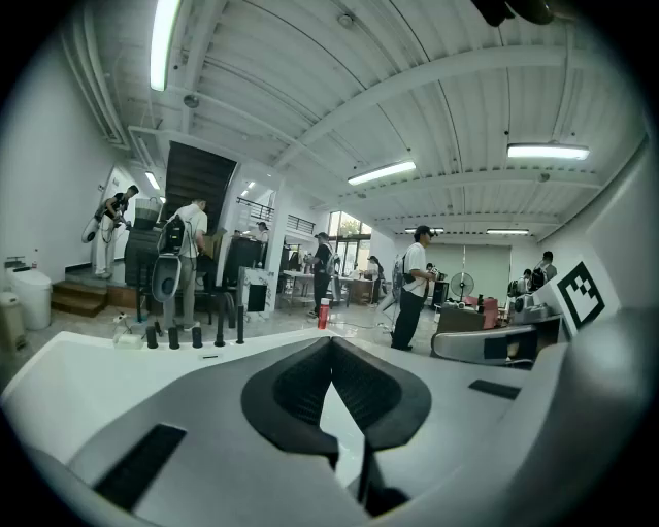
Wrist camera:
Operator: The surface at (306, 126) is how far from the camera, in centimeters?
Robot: 213.9cm
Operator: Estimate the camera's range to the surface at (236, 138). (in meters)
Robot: 2.391m
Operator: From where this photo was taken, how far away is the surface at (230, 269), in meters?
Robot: 3.000m
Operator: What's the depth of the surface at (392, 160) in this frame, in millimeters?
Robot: 2704mm
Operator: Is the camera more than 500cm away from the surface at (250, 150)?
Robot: nope
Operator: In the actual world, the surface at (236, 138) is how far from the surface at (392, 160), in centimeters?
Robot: 323.5cm
